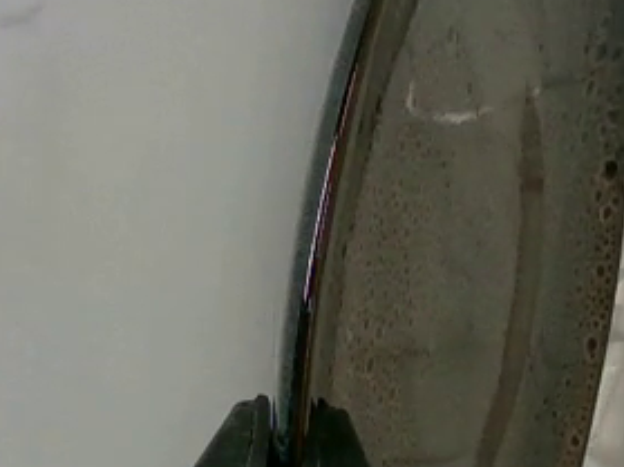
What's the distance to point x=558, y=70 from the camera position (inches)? ~8.2 in
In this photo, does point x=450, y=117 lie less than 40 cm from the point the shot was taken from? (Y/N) Y
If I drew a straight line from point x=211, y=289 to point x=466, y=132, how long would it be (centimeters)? ~41.3 cm
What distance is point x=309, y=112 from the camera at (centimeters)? ~58.7 cm
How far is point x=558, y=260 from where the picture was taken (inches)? ~9.0 in
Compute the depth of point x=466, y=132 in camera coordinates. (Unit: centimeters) ~18.9 cm
